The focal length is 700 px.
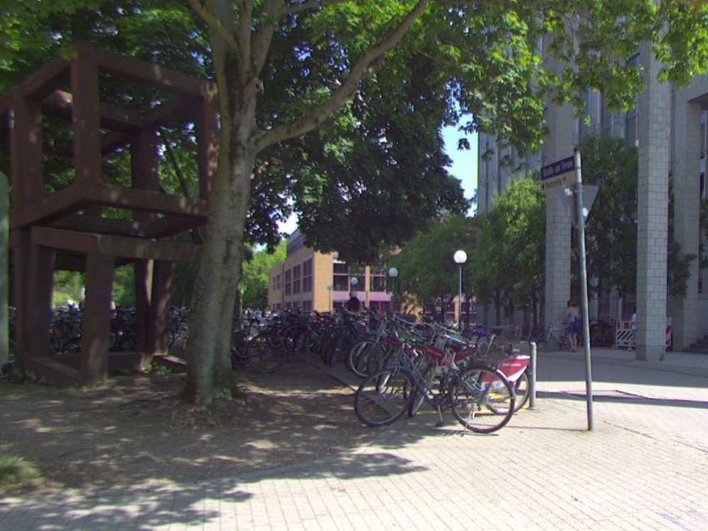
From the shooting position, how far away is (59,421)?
7.64 metres

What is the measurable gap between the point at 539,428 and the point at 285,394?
13.5ft

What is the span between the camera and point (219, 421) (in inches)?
297

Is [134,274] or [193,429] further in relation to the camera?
[134,274]

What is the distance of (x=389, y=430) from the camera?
23.9 feet

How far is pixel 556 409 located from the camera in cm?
856

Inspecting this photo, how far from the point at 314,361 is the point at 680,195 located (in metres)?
16.7

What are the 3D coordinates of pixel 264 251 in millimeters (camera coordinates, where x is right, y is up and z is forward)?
(-2306, 340, 19460)

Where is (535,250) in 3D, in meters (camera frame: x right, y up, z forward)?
(8.16, 0.67, 30.82)

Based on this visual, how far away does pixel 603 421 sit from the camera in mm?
7665

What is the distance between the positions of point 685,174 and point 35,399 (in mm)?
22369

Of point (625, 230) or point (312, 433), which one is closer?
point (312, 433)

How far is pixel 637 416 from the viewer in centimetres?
802

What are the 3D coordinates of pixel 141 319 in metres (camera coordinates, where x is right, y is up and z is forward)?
(-3.72, -0.95, 13.31)

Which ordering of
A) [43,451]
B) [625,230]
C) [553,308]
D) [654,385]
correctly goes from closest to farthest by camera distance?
1. [43,451]
2. [654,385]
3. [553,308]
4. [625,230]

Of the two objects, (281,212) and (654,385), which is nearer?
(654,385)

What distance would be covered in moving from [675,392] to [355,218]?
1056cm

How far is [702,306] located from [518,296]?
8.29 meters

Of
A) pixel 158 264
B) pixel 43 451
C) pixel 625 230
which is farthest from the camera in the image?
pixel 625 230

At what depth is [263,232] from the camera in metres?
20.0

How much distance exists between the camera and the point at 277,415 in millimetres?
7844

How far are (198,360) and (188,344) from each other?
204 millimetres

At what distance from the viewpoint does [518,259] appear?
31.1 meters
